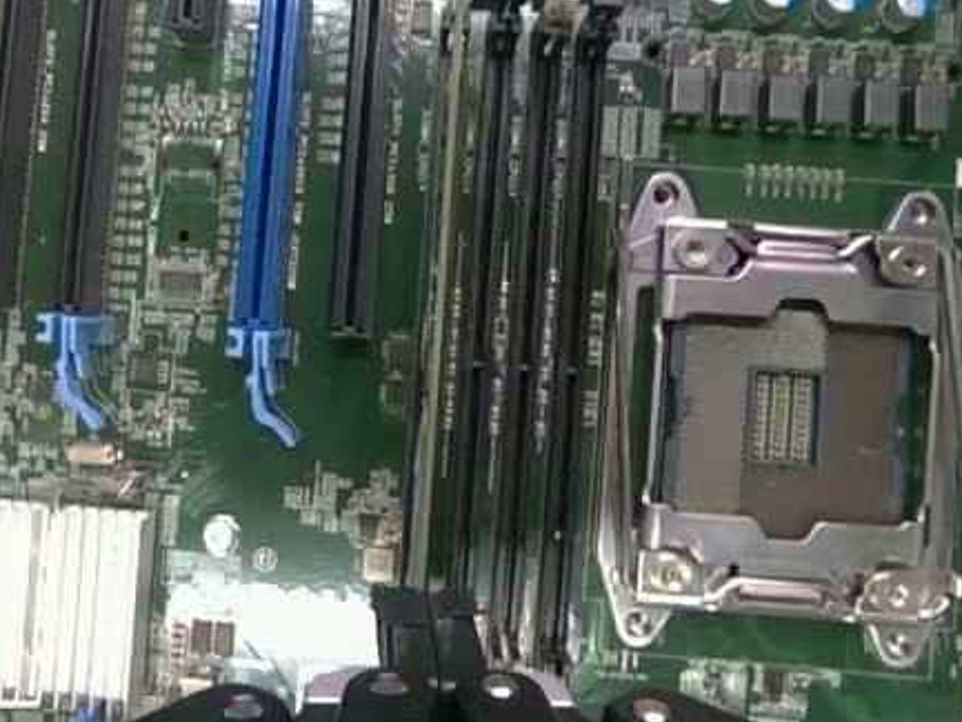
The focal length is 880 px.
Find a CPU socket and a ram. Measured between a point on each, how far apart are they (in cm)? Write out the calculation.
CPU socket: pixel (787, 414), depth ≈ 18.8 cm
Ram: pixel (443, 305), depth ≈ 19.2 cm
Offset in the image plane ≈ 7.8 cm
Depth offset = 19.2 - 18.8 = 0.4 cm
Total distance = √(offset in the image plane² + depth offset²) = √(7.8² + 0.4²) = 7.8 cm
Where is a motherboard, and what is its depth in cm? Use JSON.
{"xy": [187, 218], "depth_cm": 19.8}
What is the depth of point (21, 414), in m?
0.198
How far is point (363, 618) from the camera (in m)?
0.192
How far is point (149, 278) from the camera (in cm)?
19.8
